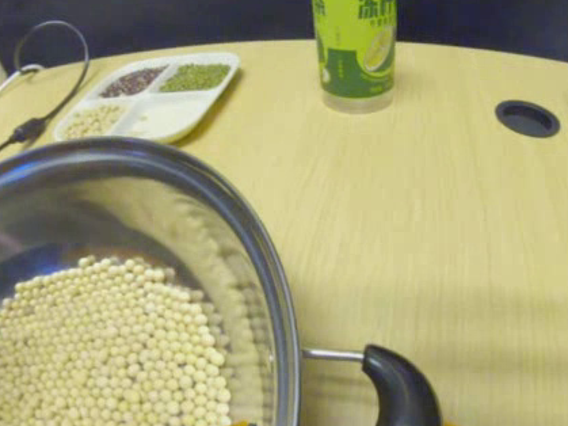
Depth comparison between pixel <441, 398> and pixel <498, 90>: which is farther? Reply in plain English.
Pixel <498, 90> sits farther back.
Compare pixel <410, 106> with pixel <148, 414>: which one is closer to the camera? Reply in plain English.
Pixel <148, 414> is in front.
Are the camera and pixel <350, 106> more than 7 inches apart? Write 1 for yes and 0 for no.
1
